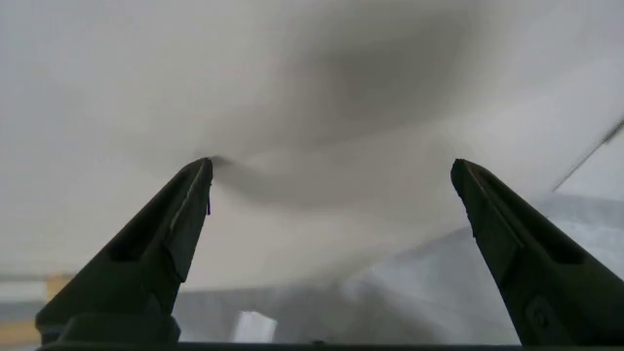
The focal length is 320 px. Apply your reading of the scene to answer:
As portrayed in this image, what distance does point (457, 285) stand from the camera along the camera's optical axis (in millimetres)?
606

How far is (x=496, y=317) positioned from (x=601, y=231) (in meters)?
0.22

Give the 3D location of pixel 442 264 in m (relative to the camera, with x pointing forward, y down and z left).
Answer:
(0.626, 0.176, -0.261)

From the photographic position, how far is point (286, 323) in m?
0.75

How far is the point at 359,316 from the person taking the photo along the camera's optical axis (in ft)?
2.22

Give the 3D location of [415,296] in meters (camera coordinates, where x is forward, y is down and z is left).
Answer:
(0.636, 0.244, -0.212)

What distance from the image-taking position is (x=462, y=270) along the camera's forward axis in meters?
0.61

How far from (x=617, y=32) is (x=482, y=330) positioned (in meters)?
0.55

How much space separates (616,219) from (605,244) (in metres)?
0.04

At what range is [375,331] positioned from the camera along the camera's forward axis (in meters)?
0.65

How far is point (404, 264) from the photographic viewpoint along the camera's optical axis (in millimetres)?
660

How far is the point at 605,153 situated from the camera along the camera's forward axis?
0.35 metres

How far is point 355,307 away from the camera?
2.246 feet

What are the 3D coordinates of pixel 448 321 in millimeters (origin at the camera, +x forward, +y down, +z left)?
(600, 277, -264)

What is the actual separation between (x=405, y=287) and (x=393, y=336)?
0.330ft

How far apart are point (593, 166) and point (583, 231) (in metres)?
0.21

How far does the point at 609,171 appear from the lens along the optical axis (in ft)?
1.30
